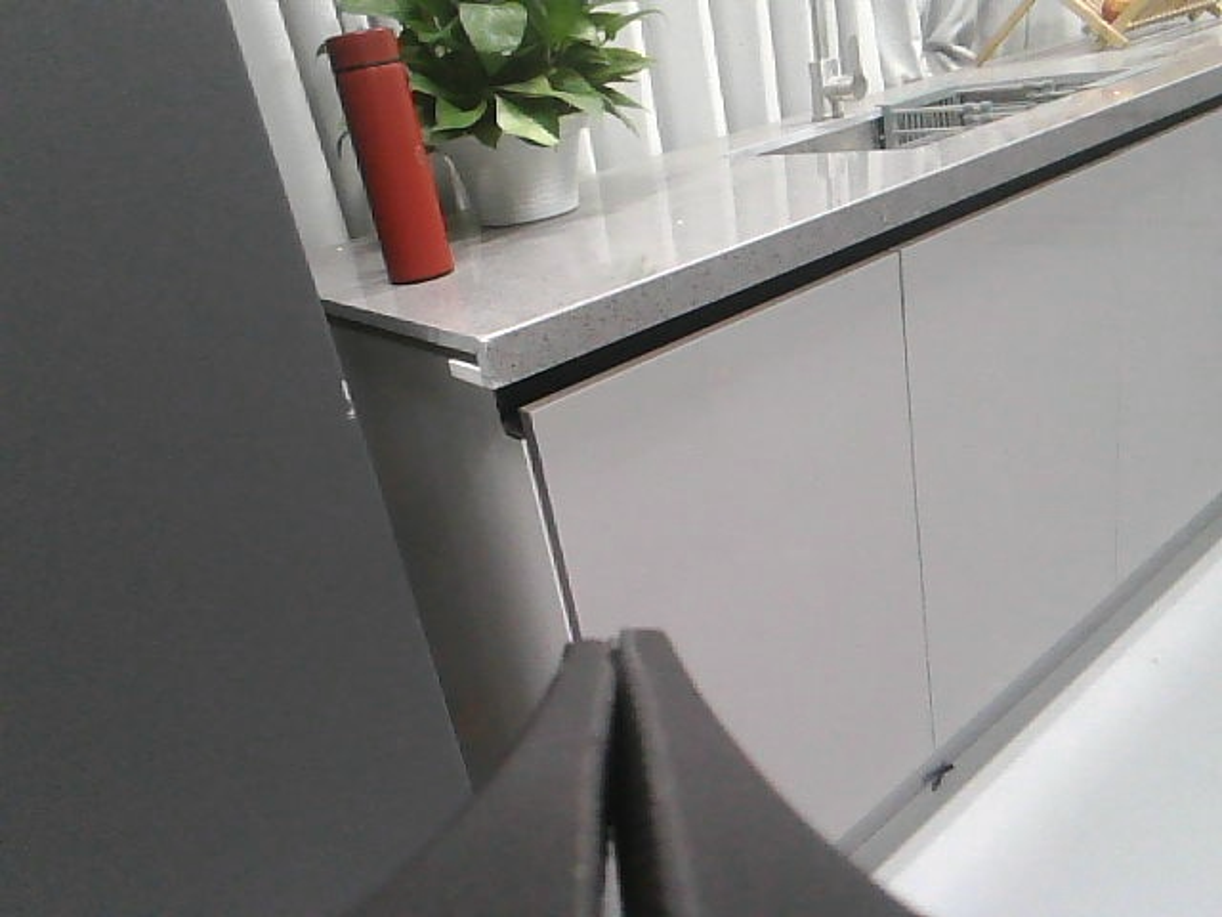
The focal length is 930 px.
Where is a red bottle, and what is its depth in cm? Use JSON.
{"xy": [371, 75], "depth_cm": 90.1}
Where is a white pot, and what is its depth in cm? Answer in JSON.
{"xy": [545, 170], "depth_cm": 116.1}
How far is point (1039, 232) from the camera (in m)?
1.212
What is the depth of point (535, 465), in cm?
79.1
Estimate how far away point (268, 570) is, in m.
0.563
